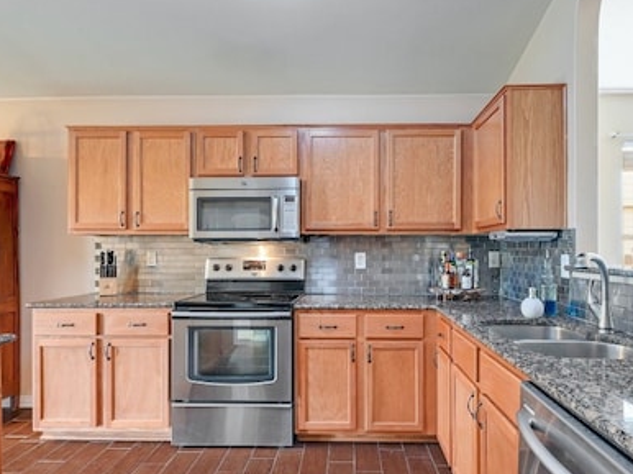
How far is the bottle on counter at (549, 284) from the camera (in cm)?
241.5
